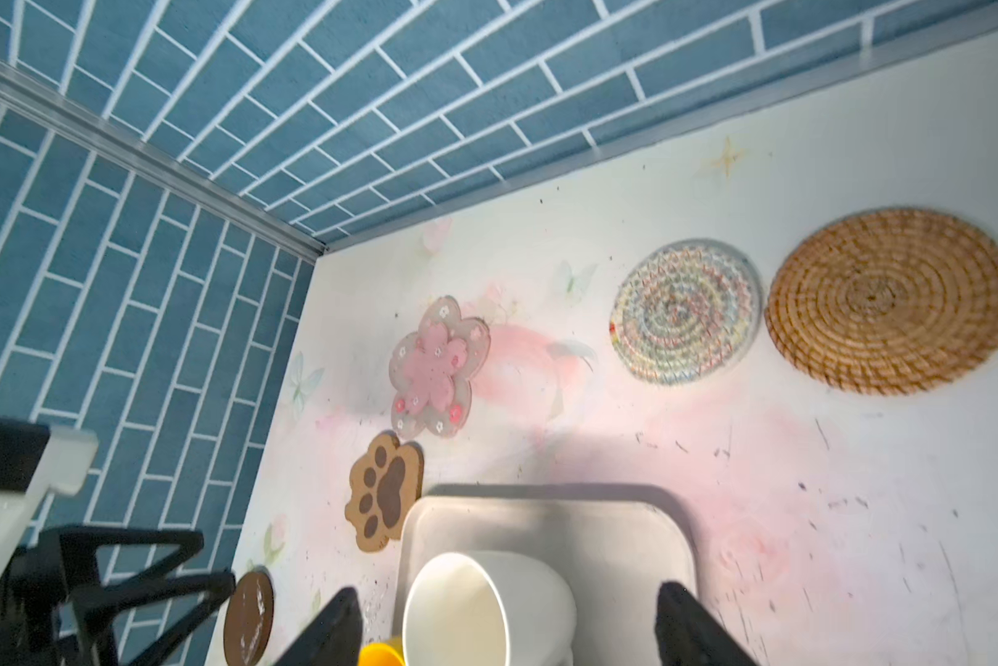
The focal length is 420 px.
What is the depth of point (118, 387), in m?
0.575
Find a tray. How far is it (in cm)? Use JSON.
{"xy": [614, 547], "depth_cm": 29.6}
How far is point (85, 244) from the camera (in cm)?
54.8
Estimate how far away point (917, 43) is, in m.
0.285
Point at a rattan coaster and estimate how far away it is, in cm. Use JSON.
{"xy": [890, 310], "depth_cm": 24.0}
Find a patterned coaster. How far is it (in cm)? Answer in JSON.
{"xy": [684, 323], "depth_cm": 31.0}
